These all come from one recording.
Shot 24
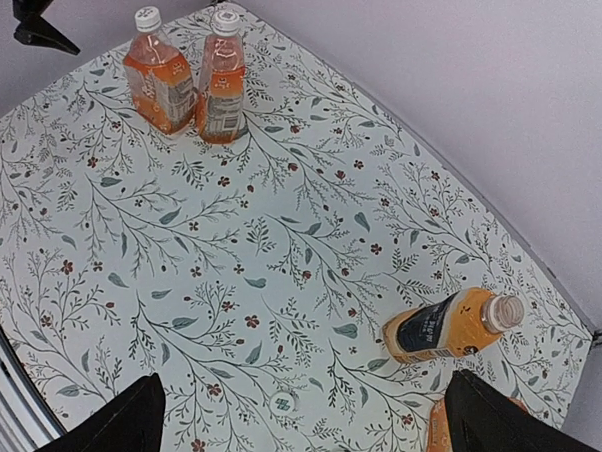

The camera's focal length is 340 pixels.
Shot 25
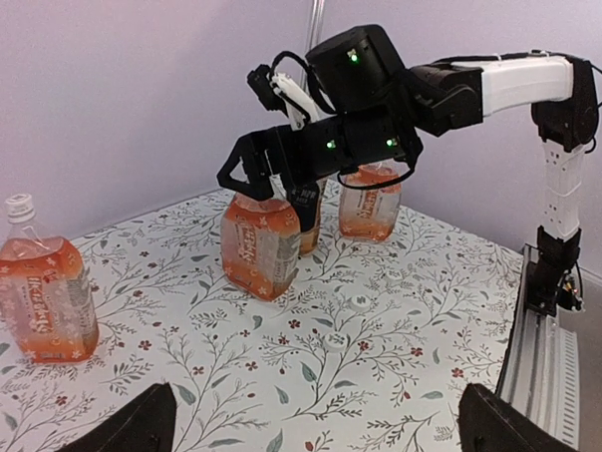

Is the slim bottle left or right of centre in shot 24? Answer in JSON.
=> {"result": "right"}
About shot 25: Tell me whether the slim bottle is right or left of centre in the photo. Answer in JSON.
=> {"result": "left"}
